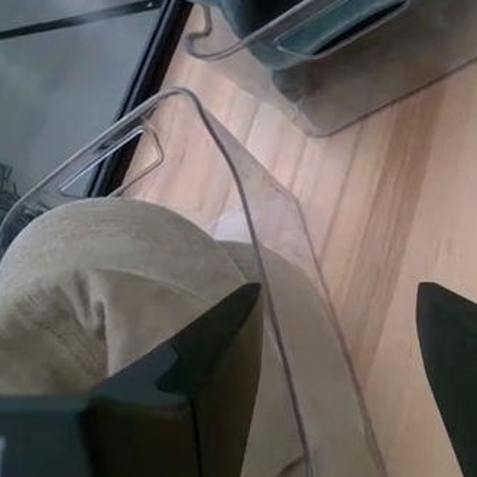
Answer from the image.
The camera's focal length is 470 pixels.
1. How far is it from the fingertips to the tan hat at (81, 301)? Answer in inches. Round it.
Estimated at 5 inches.
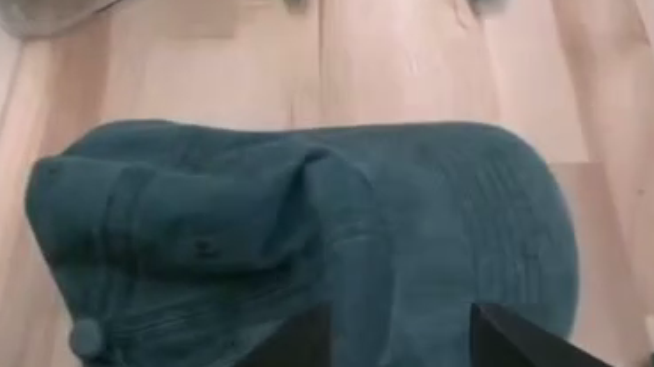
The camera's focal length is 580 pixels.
2. How far is it from the fingertips to the cap at (314, 281)? Answer in inches. Round it.
Estimated at 4 inches.
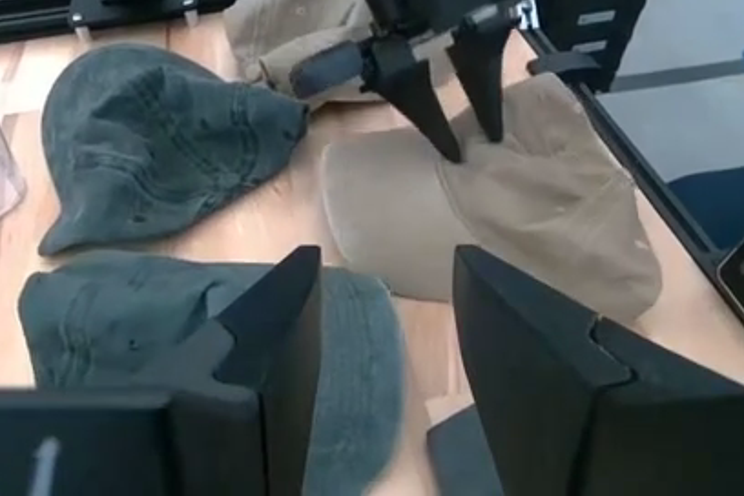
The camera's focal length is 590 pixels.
3. How far is it from the fingertips to the green hat at (113, 318)? Answer in inches. Round it.
Estimated at 9 inches.
